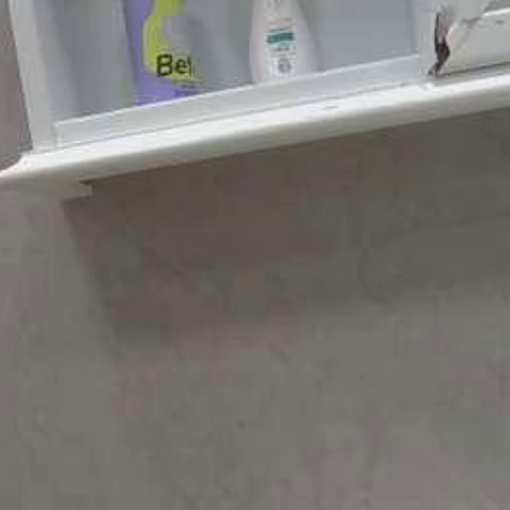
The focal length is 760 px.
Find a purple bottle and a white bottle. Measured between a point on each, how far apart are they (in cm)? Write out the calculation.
Purple bottle: pixel (167, 74), depth ≈ 53.5 cm
White bottle: pixel (283, 45), depth ≈ 53.8 cm
Gap across the image ≈ 8.5 cm
Depth gap = 53.8 - 53.5 = 0.3 cm
Distance = √(gap across the image² + depth gap²) = √(8.5² + 0.3²) = 8.5 cm
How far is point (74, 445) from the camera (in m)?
0.664
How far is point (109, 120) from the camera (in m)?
0.519
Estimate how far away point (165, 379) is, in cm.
64.4
